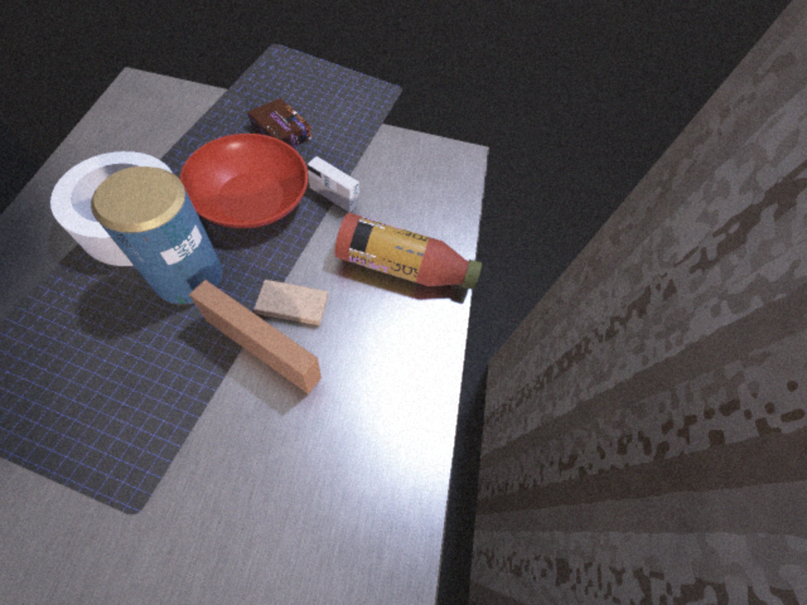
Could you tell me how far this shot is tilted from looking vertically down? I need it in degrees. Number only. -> 29
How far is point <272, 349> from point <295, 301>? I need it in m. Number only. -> 0.08
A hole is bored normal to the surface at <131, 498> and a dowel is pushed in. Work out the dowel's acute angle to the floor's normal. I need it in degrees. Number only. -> 0
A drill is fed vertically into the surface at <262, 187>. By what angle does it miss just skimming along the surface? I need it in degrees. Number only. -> 90
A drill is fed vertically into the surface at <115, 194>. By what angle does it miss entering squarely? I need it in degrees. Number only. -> 0
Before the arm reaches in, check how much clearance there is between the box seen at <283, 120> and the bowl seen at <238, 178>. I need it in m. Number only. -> 0.01
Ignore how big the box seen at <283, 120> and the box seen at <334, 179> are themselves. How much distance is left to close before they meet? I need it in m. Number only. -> 0.06
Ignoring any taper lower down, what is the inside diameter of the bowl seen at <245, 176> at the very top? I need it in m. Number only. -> 0.13
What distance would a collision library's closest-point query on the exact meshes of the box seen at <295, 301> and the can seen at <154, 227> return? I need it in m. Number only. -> 0.04
